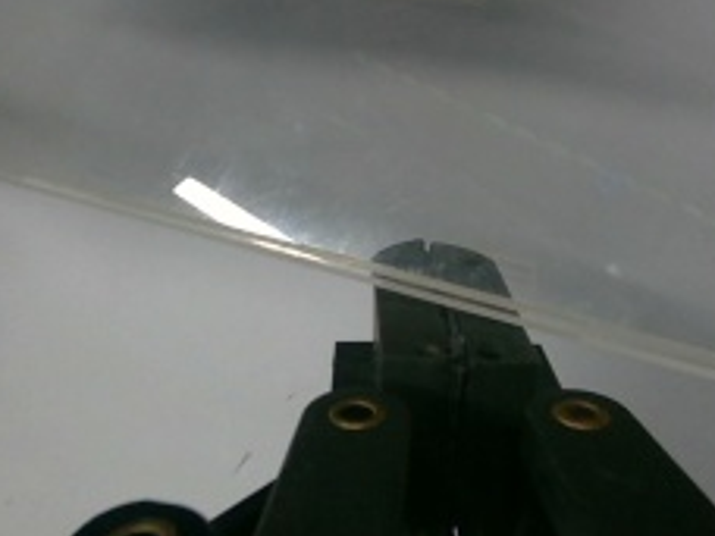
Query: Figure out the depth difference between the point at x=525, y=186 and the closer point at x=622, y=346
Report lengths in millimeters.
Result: 33 mm
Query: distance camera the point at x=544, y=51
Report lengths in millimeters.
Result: 161 mm
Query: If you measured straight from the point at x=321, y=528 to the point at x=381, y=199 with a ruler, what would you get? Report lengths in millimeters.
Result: 119 mm
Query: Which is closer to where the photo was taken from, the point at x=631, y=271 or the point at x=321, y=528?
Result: the point at x=321, y=528
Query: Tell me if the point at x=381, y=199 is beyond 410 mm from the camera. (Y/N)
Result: N
